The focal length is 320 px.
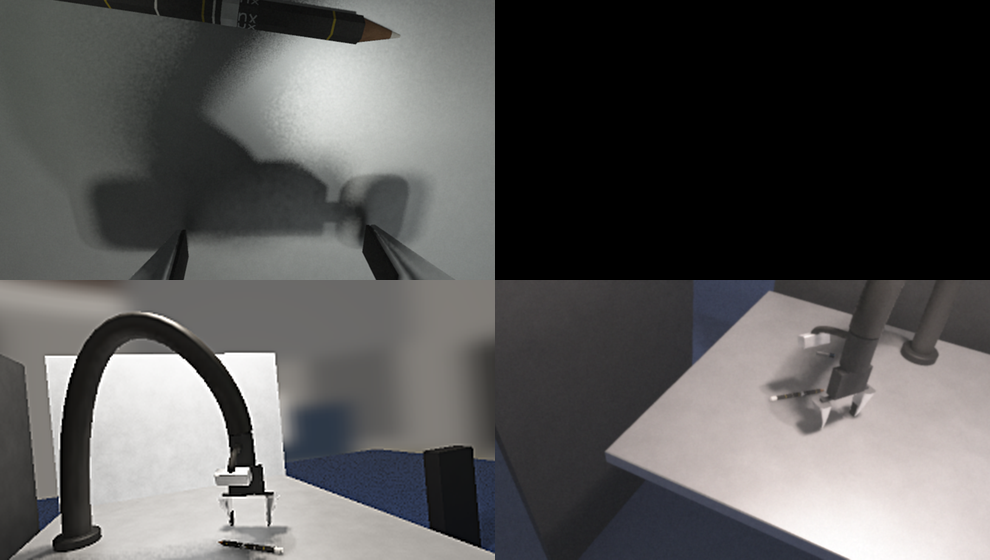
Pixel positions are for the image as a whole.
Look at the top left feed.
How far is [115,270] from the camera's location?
15.8cm

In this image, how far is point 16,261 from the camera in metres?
0.156

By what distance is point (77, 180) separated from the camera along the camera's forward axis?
138 mm

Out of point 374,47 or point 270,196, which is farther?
point 270,196

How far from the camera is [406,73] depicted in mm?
120

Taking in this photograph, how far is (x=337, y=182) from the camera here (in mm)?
138

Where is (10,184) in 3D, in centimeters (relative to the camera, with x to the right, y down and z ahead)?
(-10.3, 1.9, 13.9)

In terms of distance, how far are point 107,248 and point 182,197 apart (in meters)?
0.047

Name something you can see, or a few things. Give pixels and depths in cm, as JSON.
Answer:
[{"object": "pencil", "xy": [250, 16], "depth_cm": 10.3}]

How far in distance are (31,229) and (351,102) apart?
0.152 m

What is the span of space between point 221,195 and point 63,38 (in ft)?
0.280

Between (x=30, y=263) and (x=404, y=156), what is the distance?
0.592 ft

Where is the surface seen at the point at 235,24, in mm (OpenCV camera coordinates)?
(-4, -38, 107)

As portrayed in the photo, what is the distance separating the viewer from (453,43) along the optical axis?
115 mm

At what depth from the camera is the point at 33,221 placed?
0.481ft

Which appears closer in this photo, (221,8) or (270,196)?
(221,8)

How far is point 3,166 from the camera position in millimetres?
135
